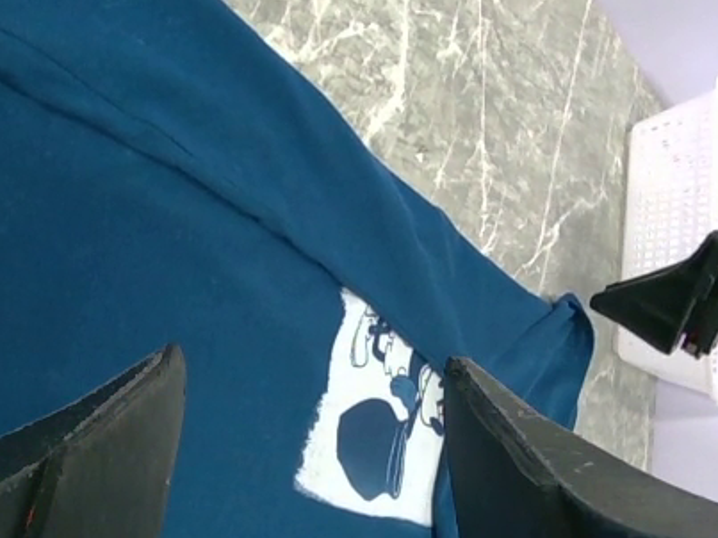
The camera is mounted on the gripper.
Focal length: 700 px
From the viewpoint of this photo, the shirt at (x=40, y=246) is 251 mm away.
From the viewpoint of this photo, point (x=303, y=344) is 362 mm away.
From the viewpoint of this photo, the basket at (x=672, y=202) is 759 mm away.
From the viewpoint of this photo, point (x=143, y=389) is 119 mm away.
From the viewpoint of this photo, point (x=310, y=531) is 363 mm away.
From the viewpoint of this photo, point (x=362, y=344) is 405 mm away.
